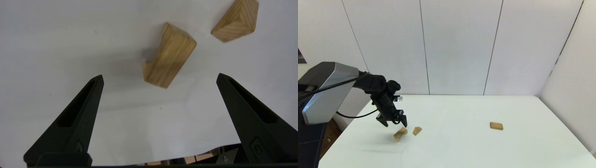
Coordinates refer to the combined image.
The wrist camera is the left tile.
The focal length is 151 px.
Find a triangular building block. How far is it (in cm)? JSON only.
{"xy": [235, 21], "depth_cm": 14.3}
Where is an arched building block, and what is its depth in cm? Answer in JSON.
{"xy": [167, 56], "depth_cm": 14.6}
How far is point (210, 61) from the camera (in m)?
0.190
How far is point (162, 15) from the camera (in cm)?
15.1
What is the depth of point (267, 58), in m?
0.197
